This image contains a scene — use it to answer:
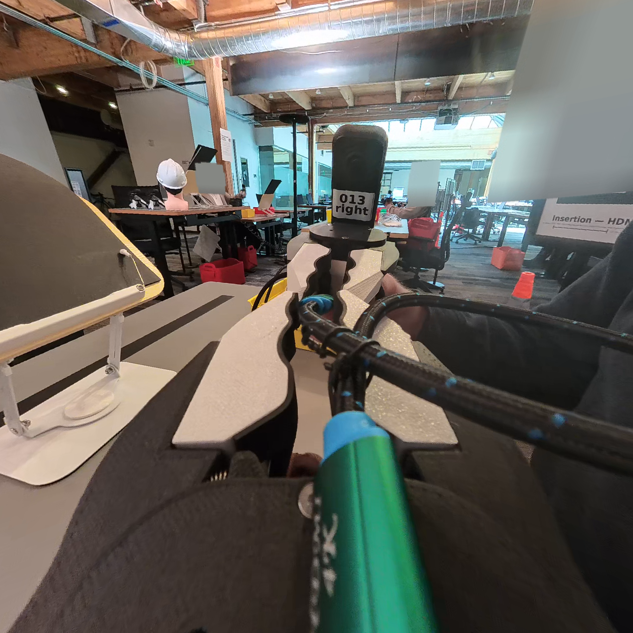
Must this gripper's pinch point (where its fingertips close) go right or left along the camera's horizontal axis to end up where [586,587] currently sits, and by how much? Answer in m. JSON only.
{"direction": "right", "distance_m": 0.043}

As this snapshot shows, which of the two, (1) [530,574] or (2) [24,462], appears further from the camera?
(2) [24,462]

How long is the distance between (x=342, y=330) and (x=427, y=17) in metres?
4.228

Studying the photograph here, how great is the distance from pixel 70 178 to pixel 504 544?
3.527 metres

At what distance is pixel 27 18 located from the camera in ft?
10.221

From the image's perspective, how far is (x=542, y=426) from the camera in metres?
0.041

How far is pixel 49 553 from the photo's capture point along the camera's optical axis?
0.256m

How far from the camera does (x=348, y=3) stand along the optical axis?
297.1 centimetres

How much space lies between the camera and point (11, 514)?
0.287 meters

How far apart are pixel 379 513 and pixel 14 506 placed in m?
0.457

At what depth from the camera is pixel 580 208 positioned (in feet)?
1.790

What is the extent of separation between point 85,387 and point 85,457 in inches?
6.78

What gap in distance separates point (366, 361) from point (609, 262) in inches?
16.16

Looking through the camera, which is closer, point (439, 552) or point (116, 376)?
point (439, 552)

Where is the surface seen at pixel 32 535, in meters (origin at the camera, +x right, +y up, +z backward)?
(-0.287, -0.222, -0.269)

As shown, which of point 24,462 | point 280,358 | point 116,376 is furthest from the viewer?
point 116,376

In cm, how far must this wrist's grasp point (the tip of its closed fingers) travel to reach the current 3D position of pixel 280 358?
6.3

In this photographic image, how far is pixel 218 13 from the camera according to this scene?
11.576 ft

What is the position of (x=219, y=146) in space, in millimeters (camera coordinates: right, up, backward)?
(-1530, 2669, -4170)

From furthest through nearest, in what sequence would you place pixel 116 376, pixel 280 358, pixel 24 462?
pixel 116 376 > pixel 24 462 > pixel 280 358

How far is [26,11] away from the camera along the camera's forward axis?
336.2 cm

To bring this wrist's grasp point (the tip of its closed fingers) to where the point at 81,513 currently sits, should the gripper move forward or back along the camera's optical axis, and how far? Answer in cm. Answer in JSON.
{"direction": "back", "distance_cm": 9.2}

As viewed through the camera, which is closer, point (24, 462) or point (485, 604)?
point (485, 604)

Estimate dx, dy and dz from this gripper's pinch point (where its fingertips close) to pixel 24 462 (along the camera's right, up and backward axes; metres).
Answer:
(-0.370, -0.195, -0.193)

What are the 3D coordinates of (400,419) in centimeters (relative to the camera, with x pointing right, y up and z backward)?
(2.1, -2.6, -6.7)

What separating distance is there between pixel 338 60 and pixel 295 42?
0.671 metres

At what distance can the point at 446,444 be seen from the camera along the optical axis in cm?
6.2
